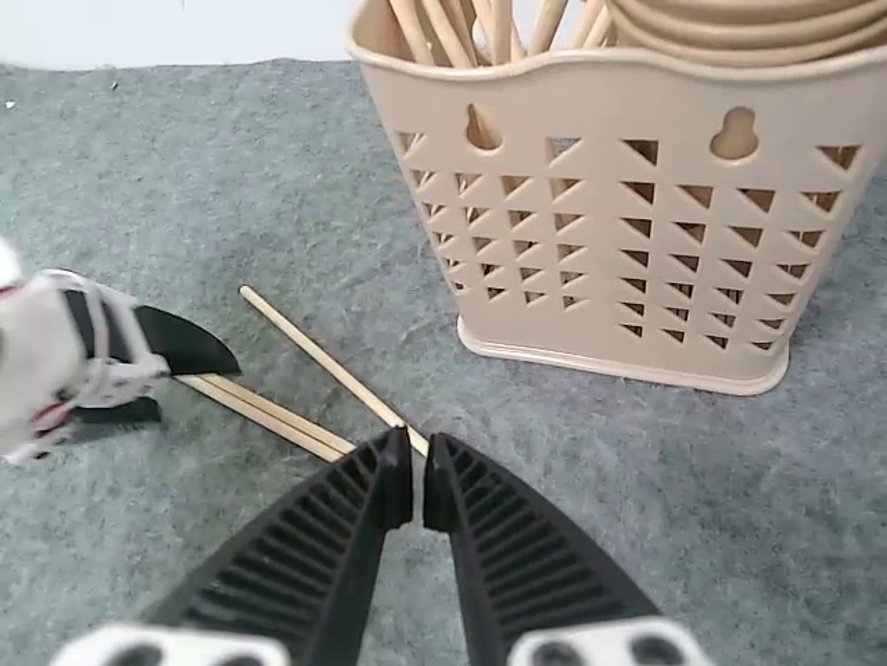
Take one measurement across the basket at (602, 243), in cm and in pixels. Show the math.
Actual span ≈ 13.4 cm
Edge pixels: (408, 183), (847, 224)
Span in pixels = √((847 − 408)² + (224 − 183)²) = 441 px
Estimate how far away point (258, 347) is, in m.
0.330
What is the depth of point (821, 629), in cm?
21.2
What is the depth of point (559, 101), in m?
0.165
